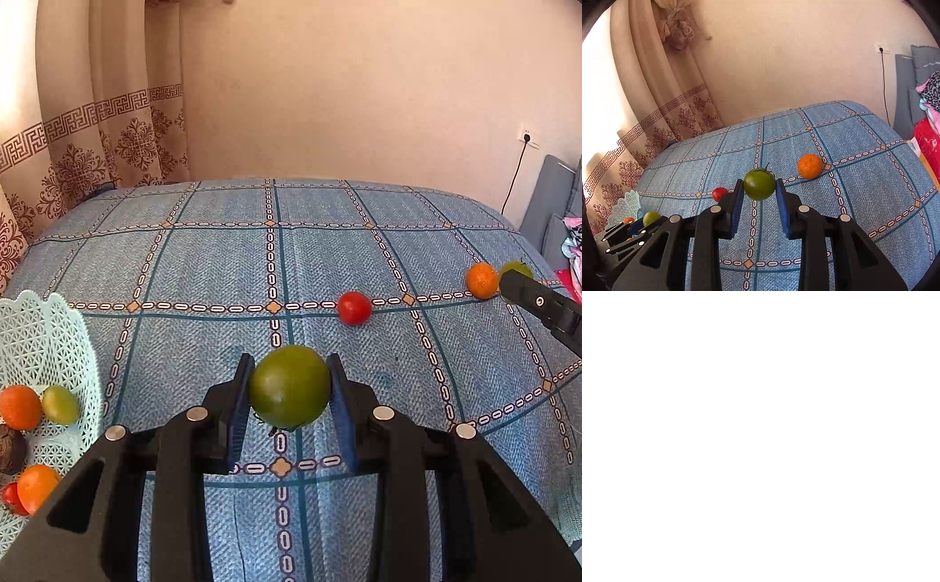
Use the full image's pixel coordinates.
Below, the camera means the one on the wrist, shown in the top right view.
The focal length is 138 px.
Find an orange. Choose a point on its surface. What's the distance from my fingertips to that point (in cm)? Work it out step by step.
Where the fingertips would meet: at (760, 185), depth ≈ 12.9 cm
Orange: at (809, 166), depth ≈ 18.9 cm
Ahead = object depth − fingertip depth = 18.9 − 12.9 = 6.0 cm
Right of the fingertips ≈ 7.2 cm
Down from the fingertips ≈ -1.0 cm
Total distance = √(ahead² + right² + down²) = √(6.0² + 7.2² + (-1.0)²) = 9.4 cm
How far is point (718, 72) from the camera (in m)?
0.91
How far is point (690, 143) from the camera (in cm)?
48.3
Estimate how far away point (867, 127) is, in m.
0.23
